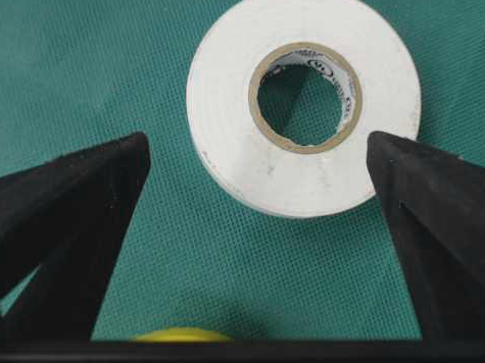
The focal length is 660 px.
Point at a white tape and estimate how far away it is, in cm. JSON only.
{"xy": [321, 29], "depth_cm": 21.5}
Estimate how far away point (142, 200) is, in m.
0.22
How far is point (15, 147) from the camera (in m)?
0.22
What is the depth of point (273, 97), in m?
0.23
